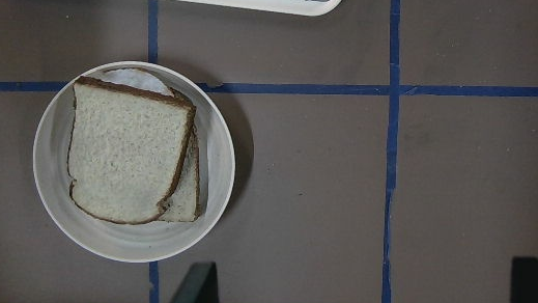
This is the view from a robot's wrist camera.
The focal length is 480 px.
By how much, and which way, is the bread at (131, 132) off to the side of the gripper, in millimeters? 193 mm left.
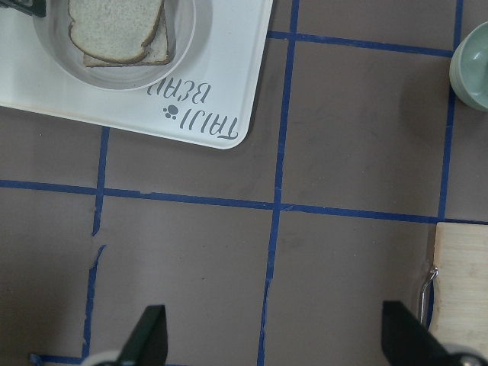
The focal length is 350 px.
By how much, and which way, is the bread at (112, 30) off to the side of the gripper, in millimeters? 181 mm left.
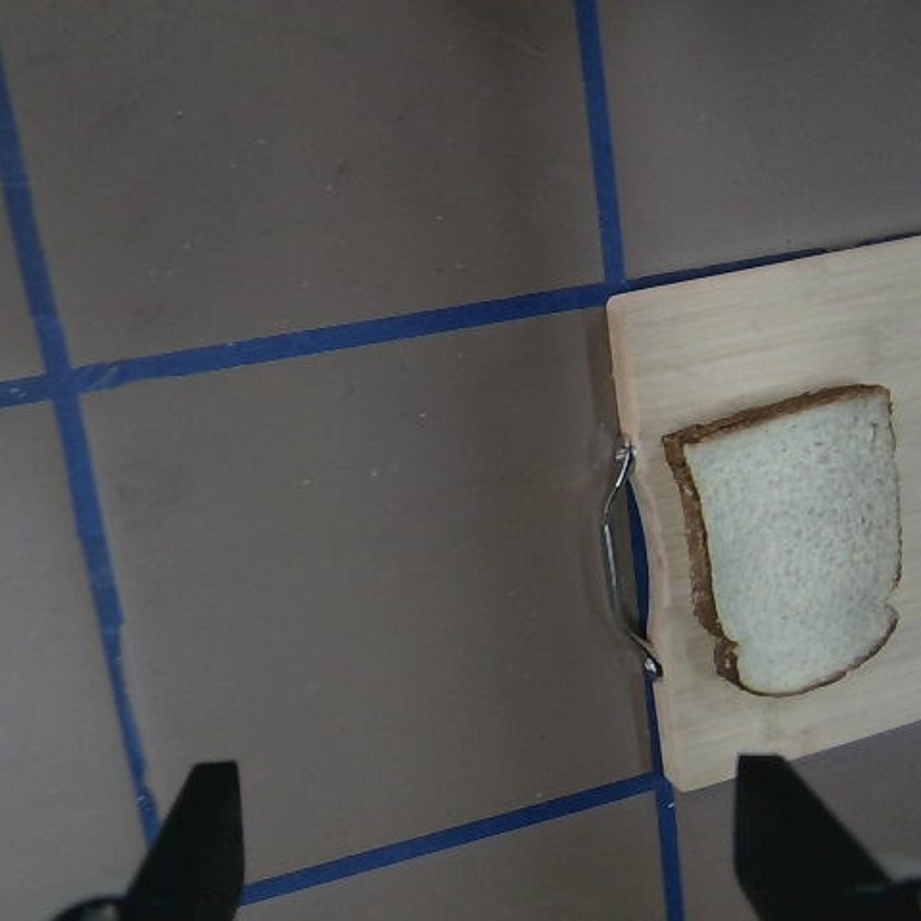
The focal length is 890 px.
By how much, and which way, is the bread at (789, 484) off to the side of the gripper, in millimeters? 155 mm right.
